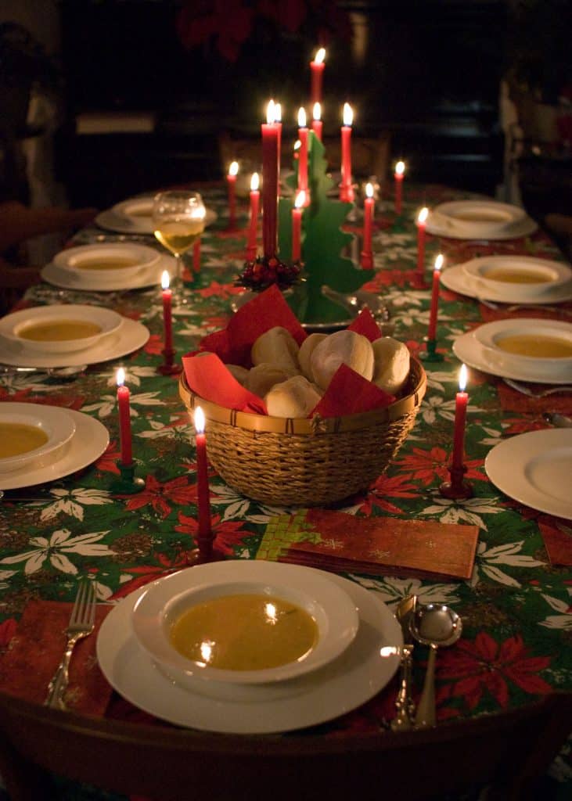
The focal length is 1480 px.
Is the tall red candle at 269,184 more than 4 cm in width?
No.

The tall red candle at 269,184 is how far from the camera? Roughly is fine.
Approx. 199 cm.

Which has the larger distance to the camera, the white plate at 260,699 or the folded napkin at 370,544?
The folded napkin.

